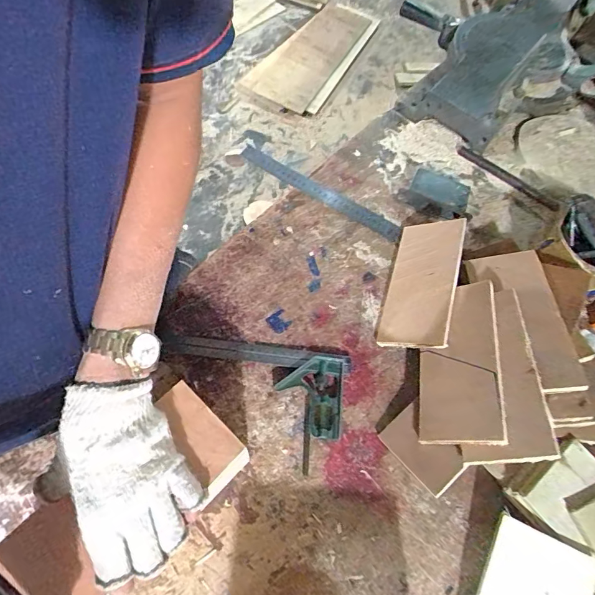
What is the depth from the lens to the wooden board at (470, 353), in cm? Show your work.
Edges: (458, 286), (473, 444)
Physical size parallel to the image plane: about 18.5 cm
Apparent size = sqrt((473 - 458)^2 + (444 - 286)^2) = 159 px
Focal length: about 410 px
Distance = focal length * physical size / apparent size = 410 * 18.5 / 159 = 47.7 cm
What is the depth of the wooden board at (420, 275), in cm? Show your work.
Edges: (434, 221), (412, 348)
Physical size parallel to the image plane: about 17.6 cm
Apparent size = sqrt((434 - 412)^2 + (348 - 221)^2) = 129 px
Distance = focal length * physical size / apparent size = 410 * 17.6 / 129 = 55.9 cm
